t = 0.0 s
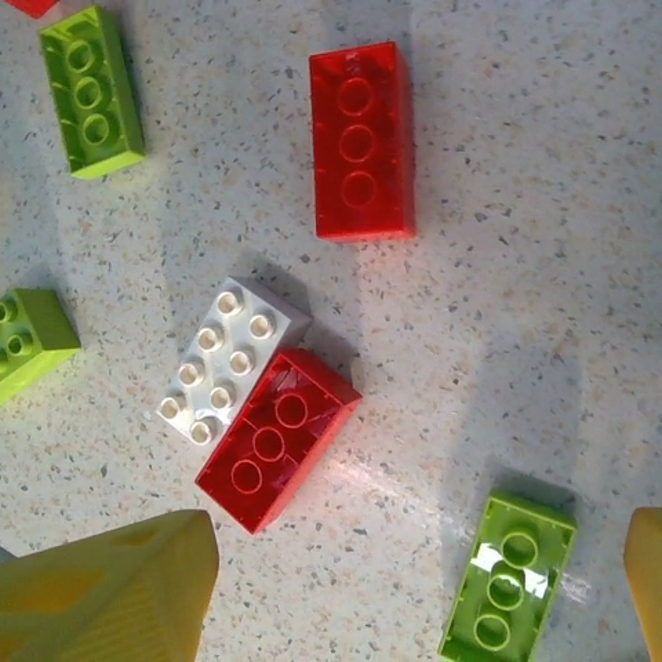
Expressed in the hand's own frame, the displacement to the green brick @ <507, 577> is 3.1 cm to the right, 8.5 cm down and 6.2 cm forward.
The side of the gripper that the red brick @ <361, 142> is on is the left.
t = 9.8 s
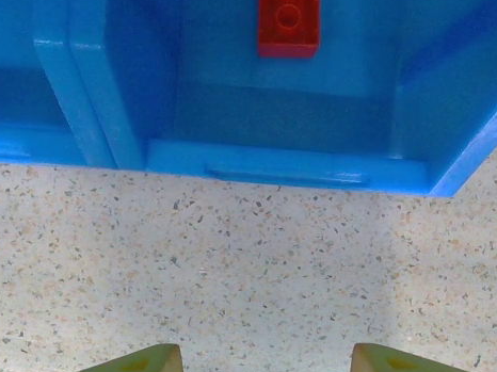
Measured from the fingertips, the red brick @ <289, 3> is 18.5 cm away.
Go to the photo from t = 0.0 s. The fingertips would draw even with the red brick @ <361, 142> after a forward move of 12.8 cm.
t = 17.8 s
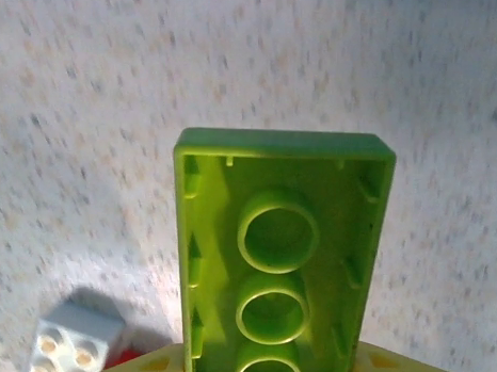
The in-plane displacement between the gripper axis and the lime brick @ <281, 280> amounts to 0.2 cm to the right and 2.7 cm up.
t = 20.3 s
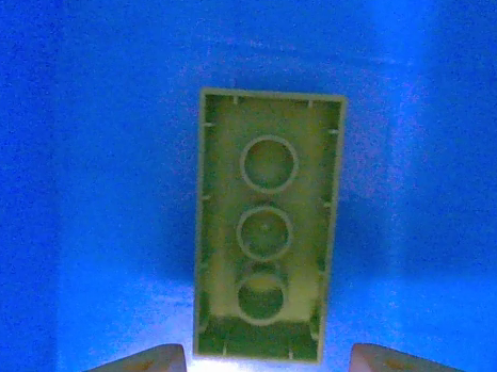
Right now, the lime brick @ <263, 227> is 3.1 cm from the gripper tips.
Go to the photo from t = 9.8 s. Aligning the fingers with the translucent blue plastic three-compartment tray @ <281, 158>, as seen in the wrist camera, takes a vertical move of 1.0 cm up.
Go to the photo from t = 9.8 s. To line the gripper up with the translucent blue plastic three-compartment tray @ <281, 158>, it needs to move 0.7 cm to the right.
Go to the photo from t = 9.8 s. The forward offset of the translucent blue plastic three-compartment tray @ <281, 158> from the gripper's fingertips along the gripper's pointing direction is 10.9 cm.
